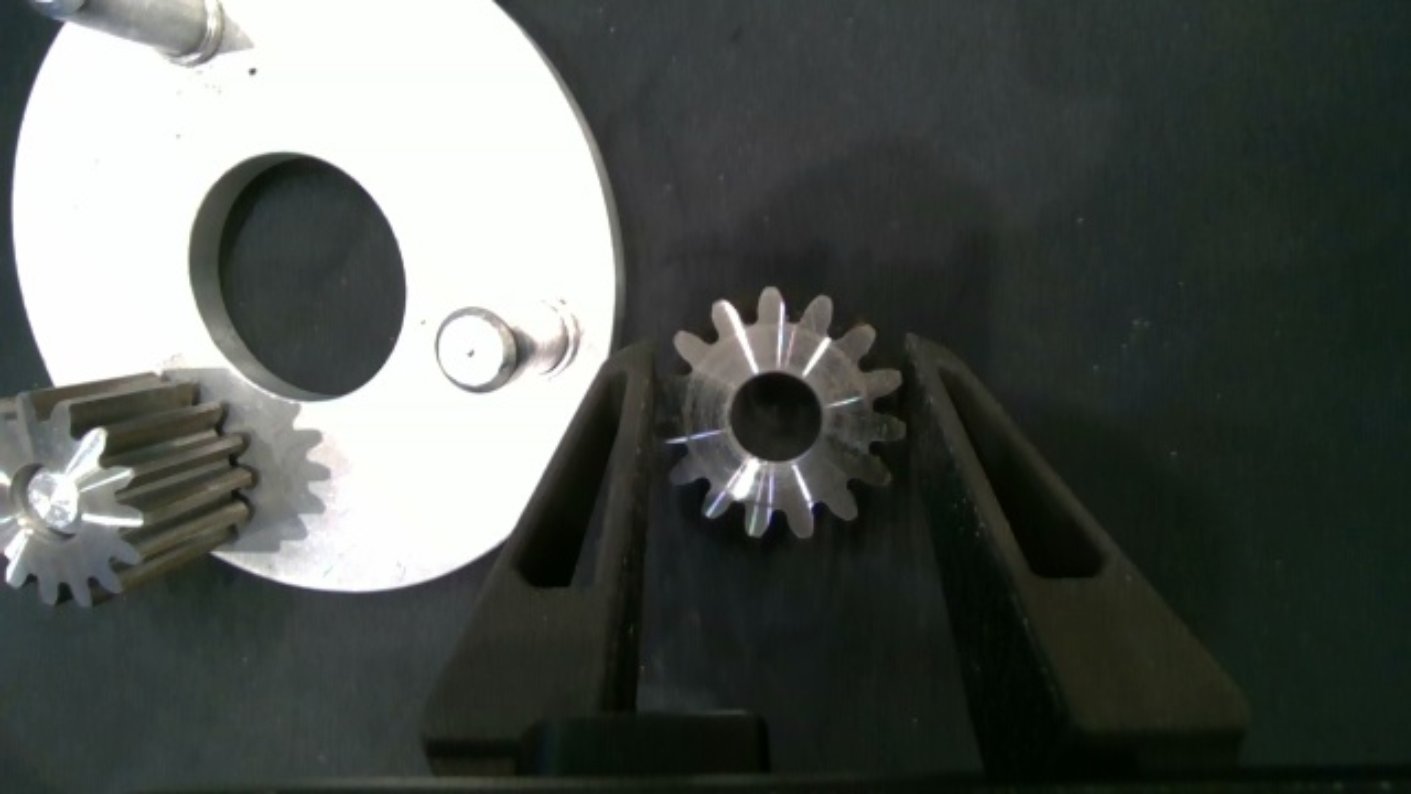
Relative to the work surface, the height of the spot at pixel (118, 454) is 3.2 cm.
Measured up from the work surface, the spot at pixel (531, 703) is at 8.3 cm.
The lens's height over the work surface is 13.8 cm.
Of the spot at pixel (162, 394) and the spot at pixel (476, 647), the spot at pixel (162, 394) is lower.
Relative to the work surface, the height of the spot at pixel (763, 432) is 1.6 cm.
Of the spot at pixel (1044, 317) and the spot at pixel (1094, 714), the spot at pixel (1094, 714) is higher.
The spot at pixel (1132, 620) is 6.6 cm above the work surface.
